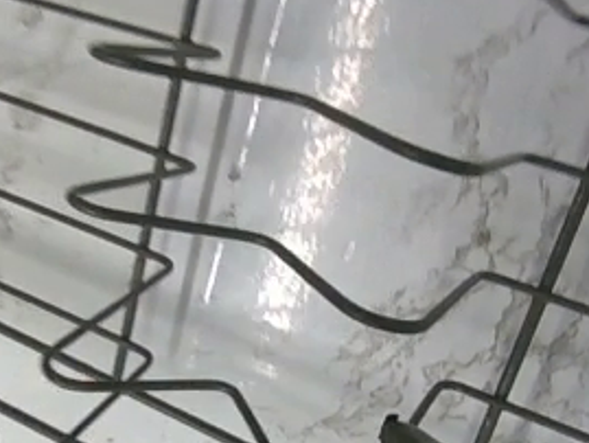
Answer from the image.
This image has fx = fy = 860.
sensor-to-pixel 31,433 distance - 313 mm.
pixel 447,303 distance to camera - 245 mm.
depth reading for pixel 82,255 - 289 mm.
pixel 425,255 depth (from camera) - 245 mm.
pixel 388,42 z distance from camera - 239 mm.
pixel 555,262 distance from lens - 232 mm.
